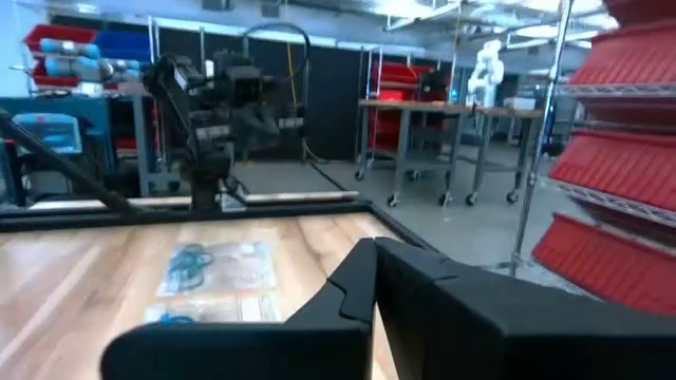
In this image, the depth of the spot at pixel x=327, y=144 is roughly 14.9 feet.
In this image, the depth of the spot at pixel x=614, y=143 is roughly 3.8 feet.
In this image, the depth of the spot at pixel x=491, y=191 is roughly 13.0 feet.
